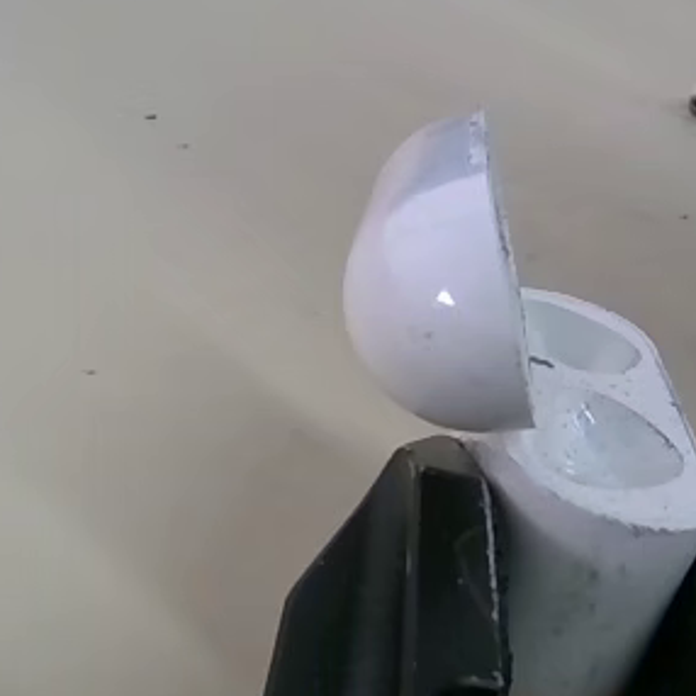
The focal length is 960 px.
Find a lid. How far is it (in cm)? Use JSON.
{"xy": [434, 310], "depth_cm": 7.0}
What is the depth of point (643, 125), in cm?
28.7
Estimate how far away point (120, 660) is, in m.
0.114
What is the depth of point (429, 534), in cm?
6.8
